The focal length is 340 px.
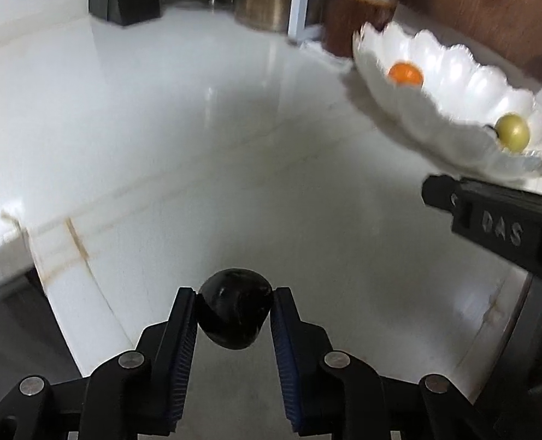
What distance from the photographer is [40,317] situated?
0.261 meters

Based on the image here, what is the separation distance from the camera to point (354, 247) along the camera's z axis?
0.218 metres

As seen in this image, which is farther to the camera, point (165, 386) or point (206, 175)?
point (206, 175)

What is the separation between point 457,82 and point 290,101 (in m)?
0.271

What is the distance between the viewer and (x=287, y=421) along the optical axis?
14.1 cm

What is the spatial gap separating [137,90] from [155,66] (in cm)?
6.5

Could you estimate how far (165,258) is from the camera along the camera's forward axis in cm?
19.3

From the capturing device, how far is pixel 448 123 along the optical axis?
24.1 centimetres

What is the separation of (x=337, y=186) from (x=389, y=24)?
291mm

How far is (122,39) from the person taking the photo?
433 millimetres

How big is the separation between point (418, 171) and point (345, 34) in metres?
0.239

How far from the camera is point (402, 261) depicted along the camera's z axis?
0.216 meters

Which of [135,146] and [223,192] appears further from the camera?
[135,146]

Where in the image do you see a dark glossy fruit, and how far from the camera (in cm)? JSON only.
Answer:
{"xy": [233, 313], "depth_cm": 10.9}

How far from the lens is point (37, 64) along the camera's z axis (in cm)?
36.5

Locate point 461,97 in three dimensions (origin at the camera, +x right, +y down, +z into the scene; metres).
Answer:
(0.273, -0.167, 0.397)

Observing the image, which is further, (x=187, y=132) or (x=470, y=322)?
(x=187, y=132)

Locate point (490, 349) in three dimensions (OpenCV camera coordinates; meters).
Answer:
(0.147, 0.085, 0.176)
